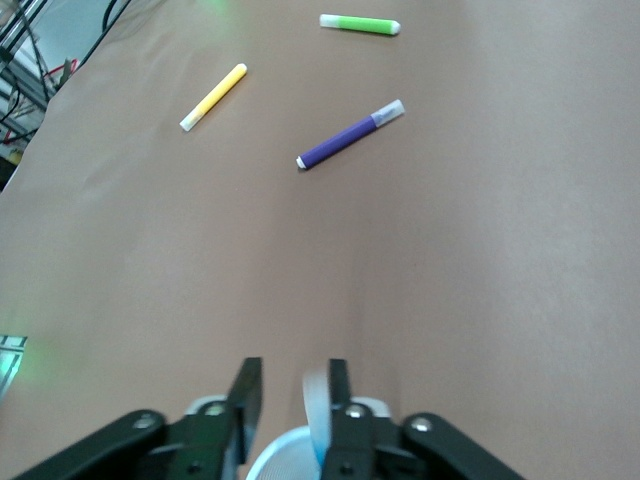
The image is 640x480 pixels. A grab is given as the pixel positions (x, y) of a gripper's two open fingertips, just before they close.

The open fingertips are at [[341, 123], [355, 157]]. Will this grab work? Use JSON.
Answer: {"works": true}

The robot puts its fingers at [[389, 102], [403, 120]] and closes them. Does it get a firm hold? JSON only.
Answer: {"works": false, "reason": "off_balance"}

